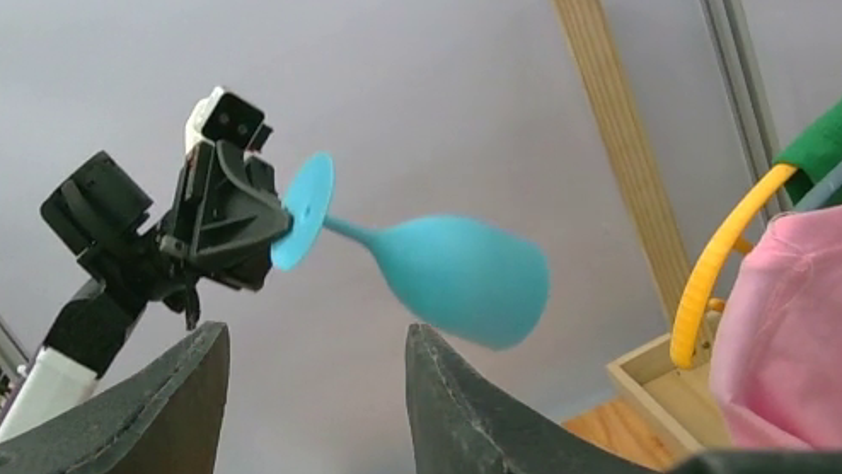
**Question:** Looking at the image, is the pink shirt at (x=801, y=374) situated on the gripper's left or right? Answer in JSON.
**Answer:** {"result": "right"}

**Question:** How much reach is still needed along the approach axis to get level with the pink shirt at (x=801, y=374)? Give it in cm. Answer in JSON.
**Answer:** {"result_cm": 7.3}

